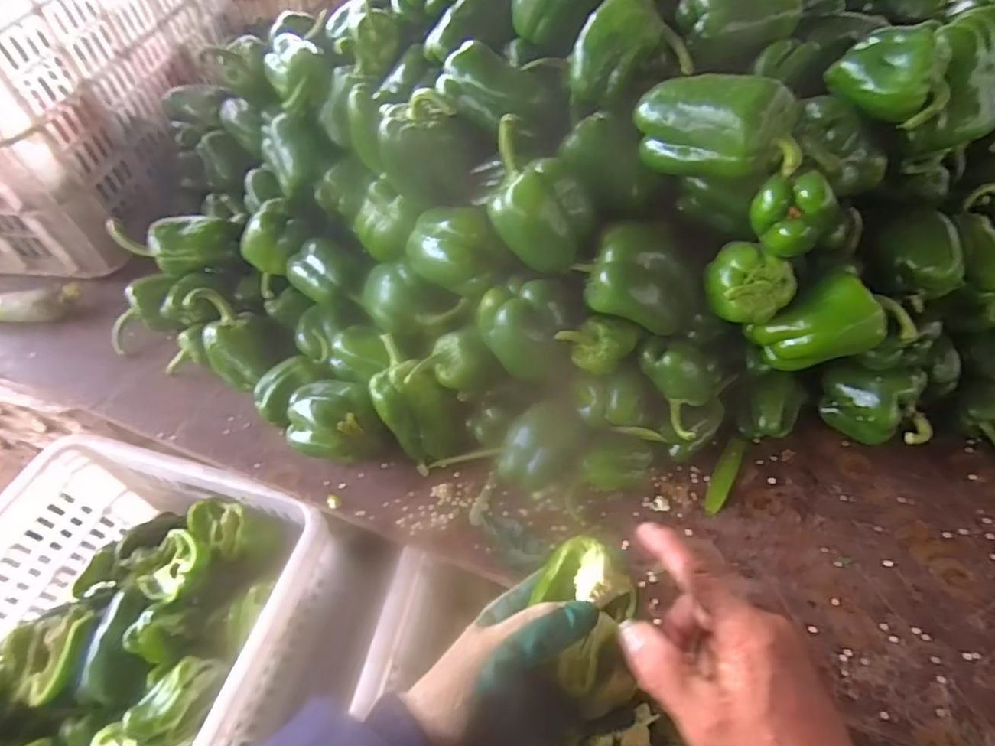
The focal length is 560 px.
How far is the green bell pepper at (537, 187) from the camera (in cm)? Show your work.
Endpoints: (498, 129), (594, 226)
Real span: about 10.7 cm
Span in the image = sqrt((594 - 498)^2 + (226 - 129)^2) = 136 px
Distance from the camera = focal length * real span / span in the image = 560 * 10.7 / 136 = 44.1 cm
